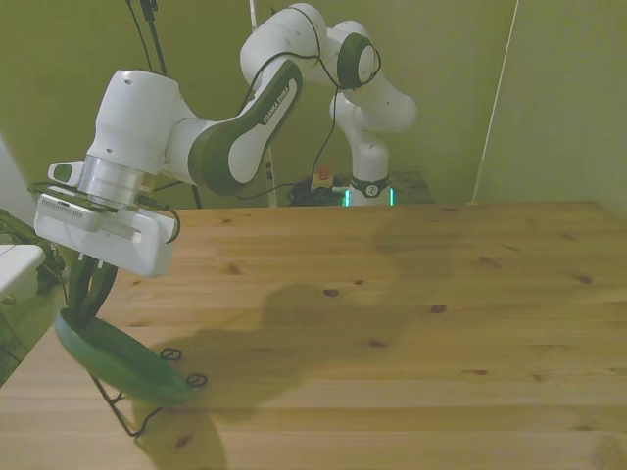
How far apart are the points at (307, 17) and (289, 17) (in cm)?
3.3
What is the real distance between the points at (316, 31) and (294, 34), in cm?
5.0
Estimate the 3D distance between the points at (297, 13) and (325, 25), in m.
0.061
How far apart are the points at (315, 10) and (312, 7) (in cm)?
0.8
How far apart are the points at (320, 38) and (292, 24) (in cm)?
6.3
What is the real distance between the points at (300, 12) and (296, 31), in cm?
4.6
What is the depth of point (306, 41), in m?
0.643
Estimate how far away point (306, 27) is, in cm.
64.4
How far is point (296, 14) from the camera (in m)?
0.644
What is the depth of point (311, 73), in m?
0.781
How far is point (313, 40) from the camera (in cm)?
65.7
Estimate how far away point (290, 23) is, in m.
0.633
